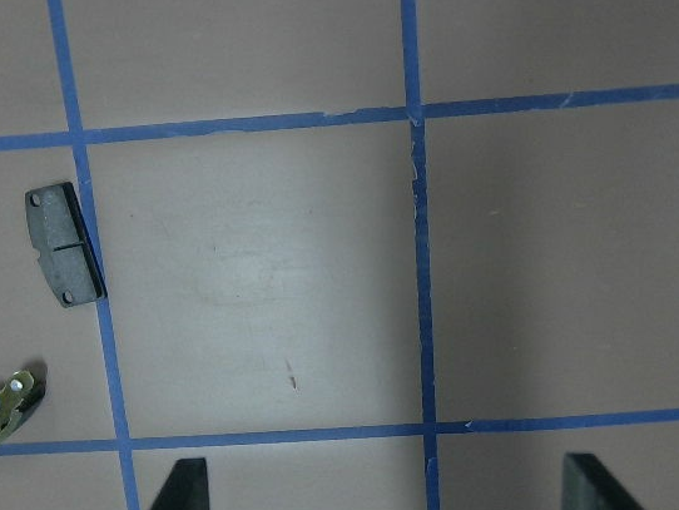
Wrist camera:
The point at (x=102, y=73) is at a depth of 405 mm.
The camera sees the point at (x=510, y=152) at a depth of 409 mm.
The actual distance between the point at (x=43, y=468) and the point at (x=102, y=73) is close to 314 mm.
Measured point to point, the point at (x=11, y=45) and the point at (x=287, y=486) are 385 mm apart.
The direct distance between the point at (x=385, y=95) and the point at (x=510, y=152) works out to 96 mm.
